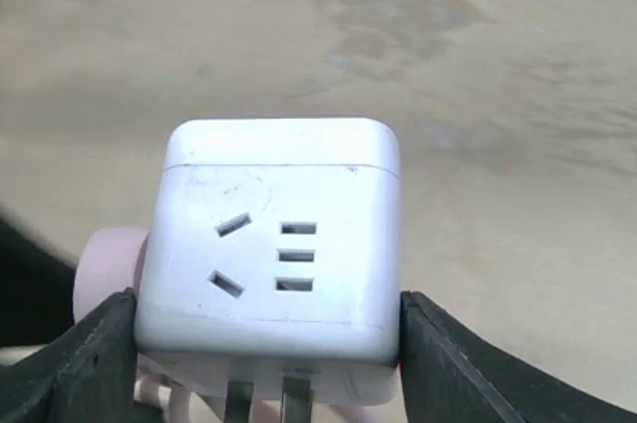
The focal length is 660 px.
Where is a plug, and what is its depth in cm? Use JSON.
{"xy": [265, 323], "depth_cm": 13.2}
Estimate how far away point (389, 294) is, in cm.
13.4
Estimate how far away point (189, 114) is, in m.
0.376
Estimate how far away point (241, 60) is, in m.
0.384
